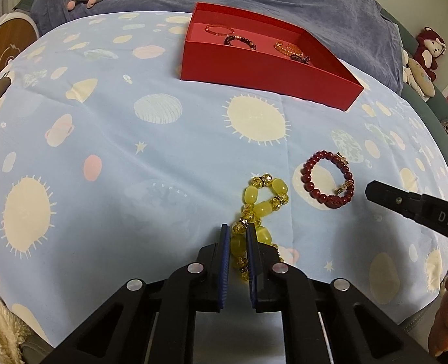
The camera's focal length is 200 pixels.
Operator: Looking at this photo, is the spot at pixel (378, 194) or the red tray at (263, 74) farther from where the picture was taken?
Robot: The red tray at (263, 74)
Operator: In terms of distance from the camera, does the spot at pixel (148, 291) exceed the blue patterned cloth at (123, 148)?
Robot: No
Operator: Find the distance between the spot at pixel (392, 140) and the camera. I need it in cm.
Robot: 25.0 centimeters
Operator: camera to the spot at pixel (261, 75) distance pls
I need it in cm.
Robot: 19.6 centimeters
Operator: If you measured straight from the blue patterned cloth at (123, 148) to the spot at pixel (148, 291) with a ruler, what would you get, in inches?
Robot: 4.3 inches
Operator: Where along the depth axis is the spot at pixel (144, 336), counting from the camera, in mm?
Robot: 51 millimeters
